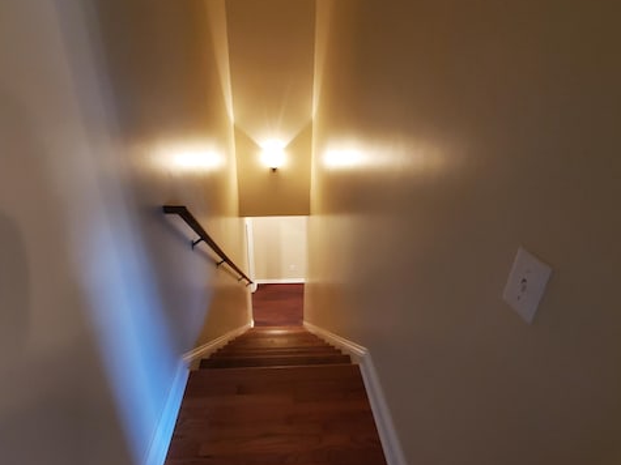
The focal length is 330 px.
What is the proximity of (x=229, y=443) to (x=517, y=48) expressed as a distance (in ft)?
5.51

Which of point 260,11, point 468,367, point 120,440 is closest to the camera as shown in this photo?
point 468,367

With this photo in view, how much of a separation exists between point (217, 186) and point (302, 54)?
5.71 ft

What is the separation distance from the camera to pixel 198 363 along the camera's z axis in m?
2.05

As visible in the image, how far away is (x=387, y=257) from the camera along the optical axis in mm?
1413

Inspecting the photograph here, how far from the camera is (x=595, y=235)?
1.57 feet

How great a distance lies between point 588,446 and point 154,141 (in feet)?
4.90

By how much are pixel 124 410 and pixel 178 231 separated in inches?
33.6

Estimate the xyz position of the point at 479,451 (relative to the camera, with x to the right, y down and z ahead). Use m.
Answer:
(0.38, 0.50, 0.81)

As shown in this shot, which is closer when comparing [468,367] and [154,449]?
[468,367]

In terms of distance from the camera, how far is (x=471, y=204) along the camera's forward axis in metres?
0.77

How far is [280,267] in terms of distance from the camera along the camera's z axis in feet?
21.8

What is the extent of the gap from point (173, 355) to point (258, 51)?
10.2 feet

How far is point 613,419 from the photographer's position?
48 cm

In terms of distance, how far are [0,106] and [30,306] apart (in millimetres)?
385

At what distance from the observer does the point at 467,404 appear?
842 mm

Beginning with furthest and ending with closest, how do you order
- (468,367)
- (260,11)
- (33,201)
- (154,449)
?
1. (260,11)
2. (154,449)
3. (468,367)
4. (33,201)

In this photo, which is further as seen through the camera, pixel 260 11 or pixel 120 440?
pixel 260 11

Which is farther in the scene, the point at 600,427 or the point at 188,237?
the point at 188,237

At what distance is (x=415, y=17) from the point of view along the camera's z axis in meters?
1.01

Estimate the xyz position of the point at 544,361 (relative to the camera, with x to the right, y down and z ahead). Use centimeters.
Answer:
(39, 21, 59)

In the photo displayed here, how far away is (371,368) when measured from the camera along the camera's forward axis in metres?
1.70

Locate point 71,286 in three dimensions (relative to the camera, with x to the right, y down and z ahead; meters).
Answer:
(-0.59, 0.13, 0.77)
